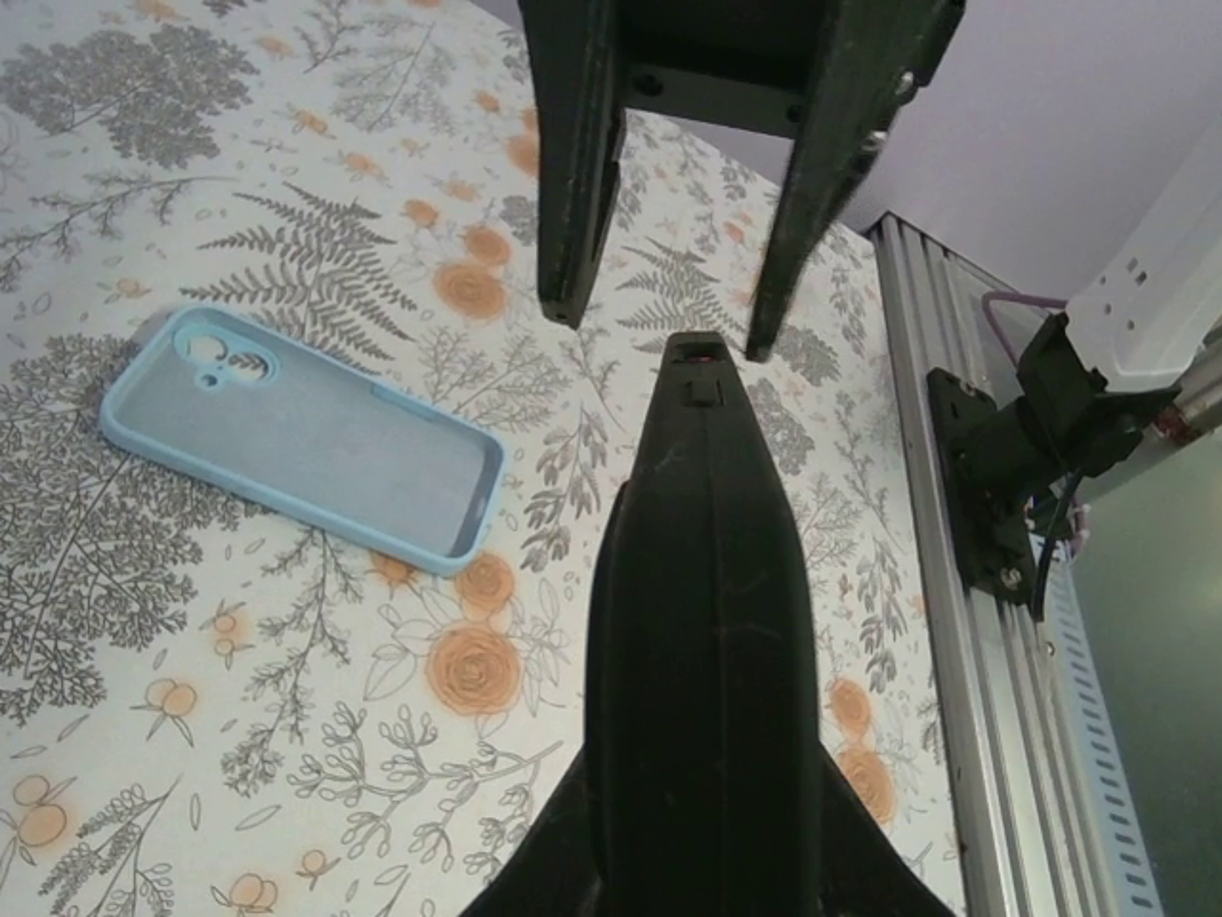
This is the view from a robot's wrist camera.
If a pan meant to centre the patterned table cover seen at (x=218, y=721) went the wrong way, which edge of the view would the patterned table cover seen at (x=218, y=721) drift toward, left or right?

left

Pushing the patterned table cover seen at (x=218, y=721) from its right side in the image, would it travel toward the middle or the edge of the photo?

the edge

